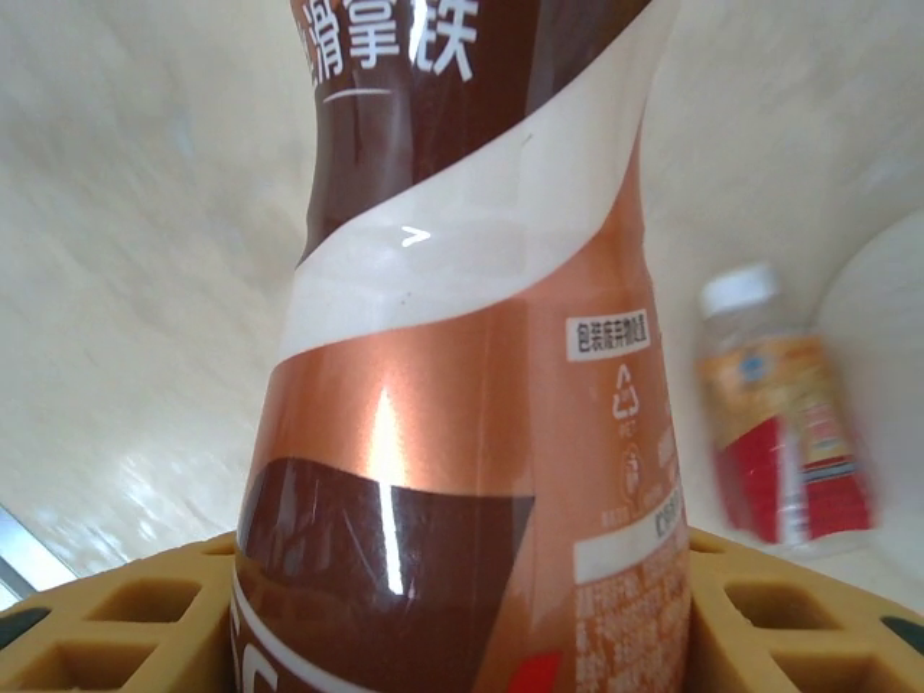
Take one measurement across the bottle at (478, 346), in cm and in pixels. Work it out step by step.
Actual size: about 4.2 cm
Opposite edges: (282, 346), (660, 346)
Size in pixels = 660 - 282 = 378 px
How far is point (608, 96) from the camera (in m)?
0.061
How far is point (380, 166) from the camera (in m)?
0.058
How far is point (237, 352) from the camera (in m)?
0.311
